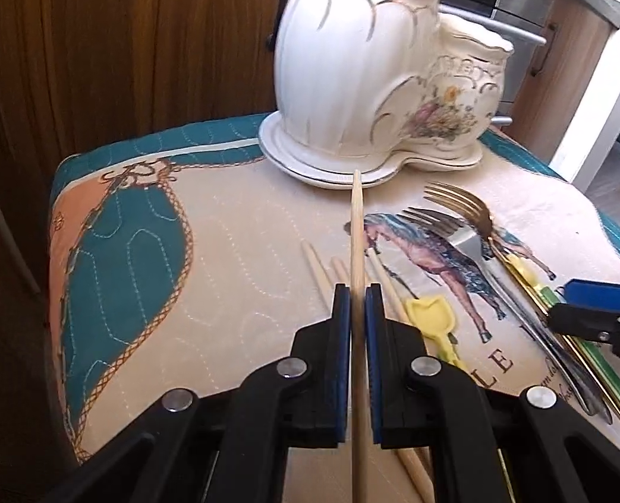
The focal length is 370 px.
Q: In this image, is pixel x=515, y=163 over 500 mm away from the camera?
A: No
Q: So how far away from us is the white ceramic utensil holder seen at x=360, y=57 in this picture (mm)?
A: 159 mm
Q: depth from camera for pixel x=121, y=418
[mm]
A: 121 mm
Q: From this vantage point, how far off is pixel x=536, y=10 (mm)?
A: 544 mm
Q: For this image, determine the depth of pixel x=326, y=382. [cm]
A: 7.5 cm
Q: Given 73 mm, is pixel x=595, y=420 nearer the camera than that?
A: No
